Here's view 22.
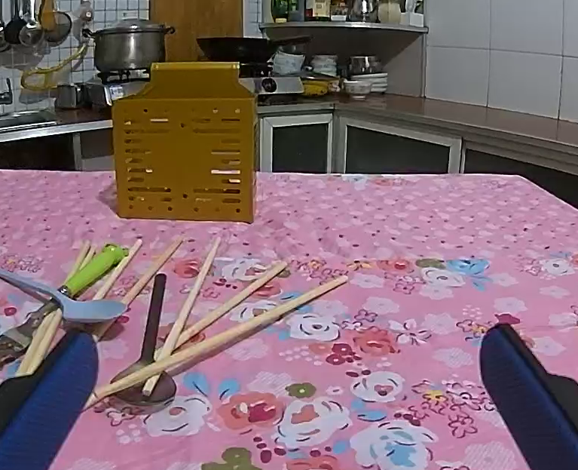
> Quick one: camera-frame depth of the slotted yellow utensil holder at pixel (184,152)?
About 47.0 cm
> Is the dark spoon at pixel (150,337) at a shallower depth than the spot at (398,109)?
Yes
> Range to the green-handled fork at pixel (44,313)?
About 28.8 cm
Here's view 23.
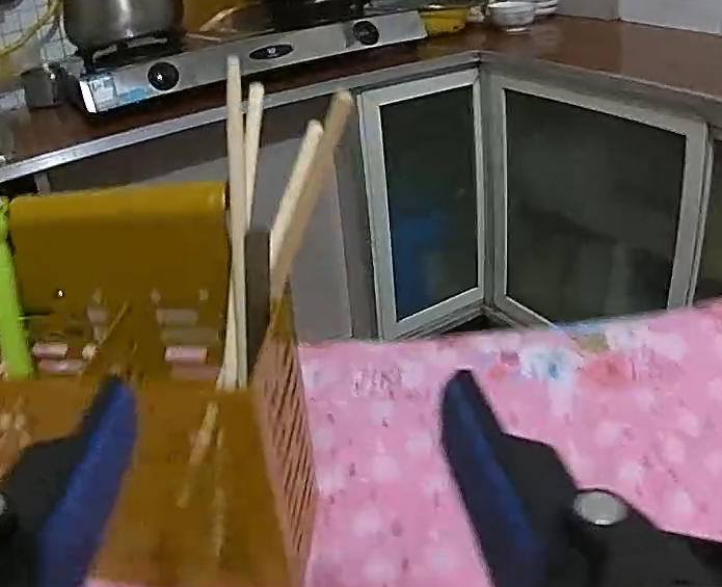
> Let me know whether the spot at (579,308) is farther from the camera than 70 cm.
Yes
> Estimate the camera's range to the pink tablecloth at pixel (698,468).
About 30.2 cm
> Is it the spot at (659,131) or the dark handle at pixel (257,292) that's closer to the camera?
The dark handle at pixel (257,292)
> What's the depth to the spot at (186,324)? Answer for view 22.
About 30.4 cm
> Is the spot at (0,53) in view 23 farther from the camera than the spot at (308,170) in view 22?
No
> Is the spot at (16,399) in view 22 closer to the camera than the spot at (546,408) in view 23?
Yes
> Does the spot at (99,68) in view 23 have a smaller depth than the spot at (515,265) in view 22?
No
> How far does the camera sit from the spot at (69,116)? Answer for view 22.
About 126.0 cm
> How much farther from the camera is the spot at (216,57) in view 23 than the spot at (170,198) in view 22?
57.9 cm
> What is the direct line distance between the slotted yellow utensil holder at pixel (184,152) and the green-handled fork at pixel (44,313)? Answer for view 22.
About 23.8 cm
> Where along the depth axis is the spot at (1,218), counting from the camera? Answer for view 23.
About 24.9 cm
